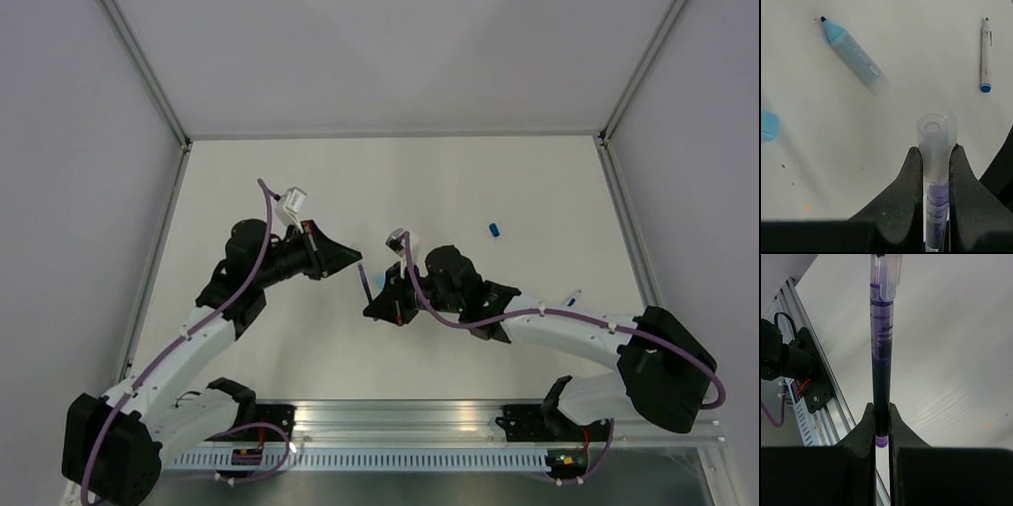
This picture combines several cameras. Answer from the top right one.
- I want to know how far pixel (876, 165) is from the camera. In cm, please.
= 40.5
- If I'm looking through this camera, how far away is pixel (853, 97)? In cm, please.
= 40.5
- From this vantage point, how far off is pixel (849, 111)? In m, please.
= 0.398
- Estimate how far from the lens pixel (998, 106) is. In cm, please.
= 58.3
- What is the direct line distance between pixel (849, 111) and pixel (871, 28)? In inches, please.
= 4.4
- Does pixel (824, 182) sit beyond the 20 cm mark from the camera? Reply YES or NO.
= YES.
